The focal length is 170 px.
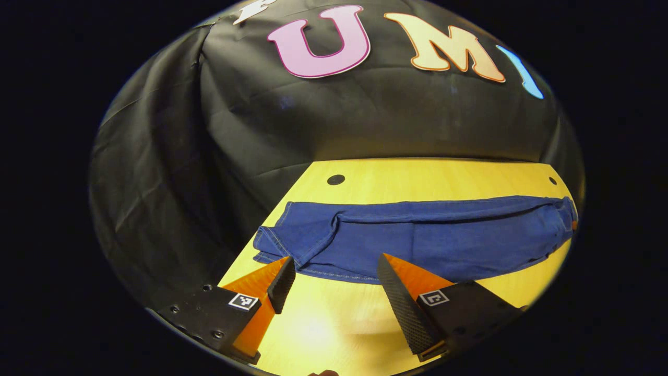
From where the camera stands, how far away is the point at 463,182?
35.5 centimetres

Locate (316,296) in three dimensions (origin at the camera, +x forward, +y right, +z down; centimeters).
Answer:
(22.1, -3.0, 19.6)

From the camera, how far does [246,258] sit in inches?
12.44

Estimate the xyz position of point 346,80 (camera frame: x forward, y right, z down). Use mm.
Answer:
(358, 32, -340)

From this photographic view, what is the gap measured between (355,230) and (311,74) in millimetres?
479

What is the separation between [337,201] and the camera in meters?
0.435

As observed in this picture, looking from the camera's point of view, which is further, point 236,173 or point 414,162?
point 236,173

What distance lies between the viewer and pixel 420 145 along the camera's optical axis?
439 mm

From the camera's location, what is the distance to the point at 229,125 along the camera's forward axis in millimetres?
541

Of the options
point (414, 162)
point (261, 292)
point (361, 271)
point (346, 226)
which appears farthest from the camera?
point (414, 162)

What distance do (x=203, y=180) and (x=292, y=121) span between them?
1.576ft

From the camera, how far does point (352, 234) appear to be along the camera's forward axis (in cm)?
32.4

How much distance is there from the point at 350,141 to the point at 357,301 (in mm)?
477

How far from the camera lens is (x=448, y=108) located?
1.058ft

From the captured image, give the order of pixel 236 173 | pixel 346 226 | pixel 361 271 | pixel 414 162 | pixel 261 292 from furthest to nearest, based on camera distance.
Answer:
pixel 236 173 → pixel 414 162 → pixel 346 226 → pixel 361 271 → pixel 261 292

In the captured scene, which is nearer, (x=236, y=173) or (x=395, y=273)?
(x=395, y=273)

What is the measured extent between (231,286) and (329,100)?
0.504m

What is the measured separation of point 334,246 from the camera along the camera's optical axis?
306 mm

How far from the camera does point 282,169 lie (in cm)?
65.0

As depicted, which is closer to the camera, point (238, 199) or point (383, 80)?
point (383, 80)

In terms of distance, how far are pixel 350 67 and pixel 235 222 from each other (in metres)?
0.833

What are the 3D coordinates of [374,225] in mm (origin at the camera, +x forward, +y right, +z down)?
(330, 82, 81)

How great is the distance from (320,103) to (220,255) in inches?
31.10
